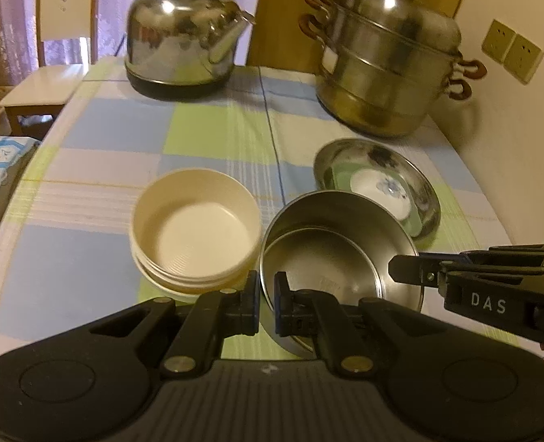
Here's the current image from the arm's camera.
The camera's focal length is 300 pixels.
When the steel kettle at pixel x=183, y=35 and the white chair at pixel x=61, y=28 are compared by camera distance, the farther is the white chair.
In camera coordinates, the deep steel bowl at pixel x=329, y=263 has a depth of 21.7 cm.
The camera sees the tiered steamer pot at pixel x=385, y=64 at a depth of 43.6 cm.
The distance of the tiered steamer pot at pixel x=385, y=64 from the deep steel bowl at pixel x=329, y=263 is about 39.6 cm.
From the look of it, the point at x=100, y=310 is 26.4 cm from the camera.
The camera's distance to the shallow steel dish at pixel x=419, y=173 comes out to 46.2 cm.
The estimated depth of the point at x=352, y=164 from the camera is 46.8 cm.
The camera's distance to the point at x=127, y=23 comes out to 40.4 cm.
